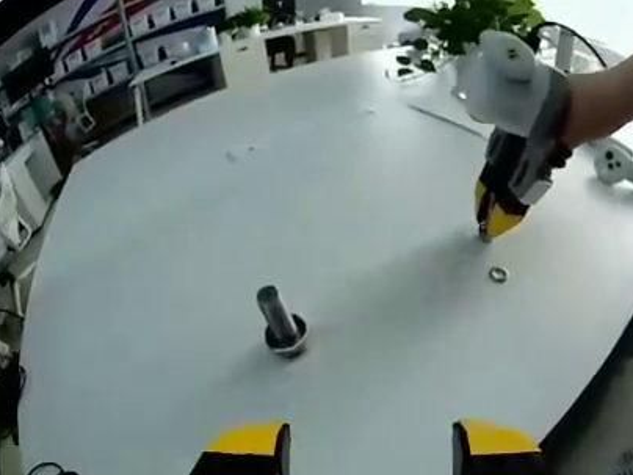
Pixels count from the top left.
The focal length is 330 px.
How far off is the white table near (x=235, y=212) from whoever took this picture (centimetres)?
44 centimetres
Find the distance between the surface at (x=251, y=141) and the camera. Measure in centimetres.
62 centimetres
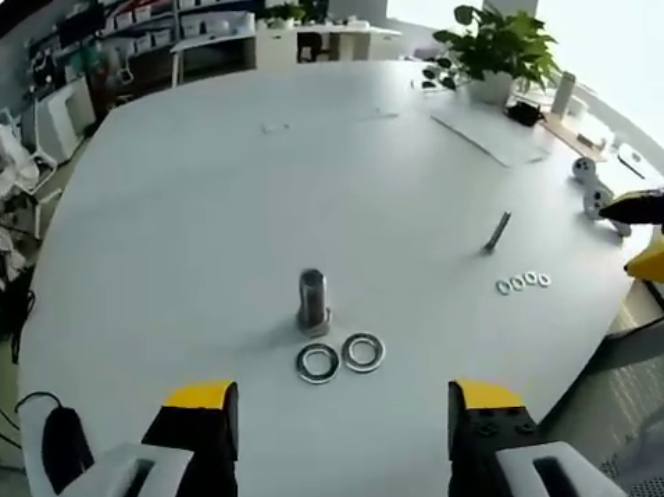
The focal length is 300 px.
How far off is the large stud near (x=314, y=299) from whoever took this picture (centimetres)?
22 centimetres
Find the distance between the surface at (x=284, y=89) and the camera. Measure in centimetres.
71 centimetres
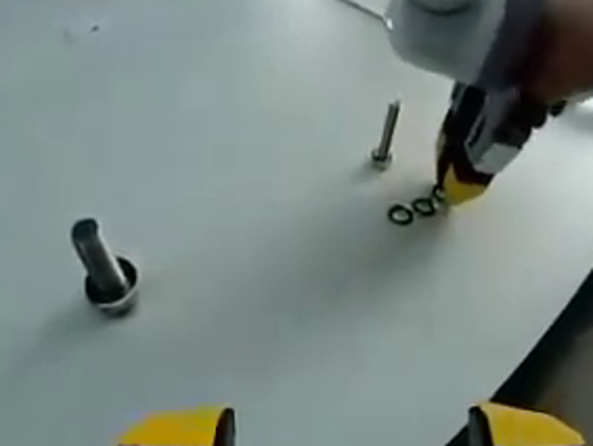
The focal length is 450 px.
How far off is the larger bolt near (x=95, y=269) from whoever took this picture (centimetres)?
23 centimetres
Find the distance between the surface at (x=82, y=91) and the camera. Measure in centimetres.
42 centimetres
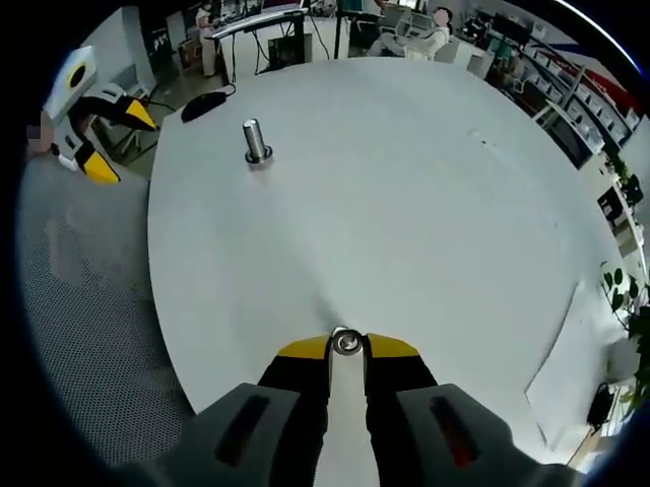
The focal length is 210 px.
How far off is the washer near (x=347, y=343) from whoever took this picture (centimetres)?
12 centimetres
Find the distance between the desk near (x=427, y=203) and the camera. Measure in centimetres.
24 centimetres
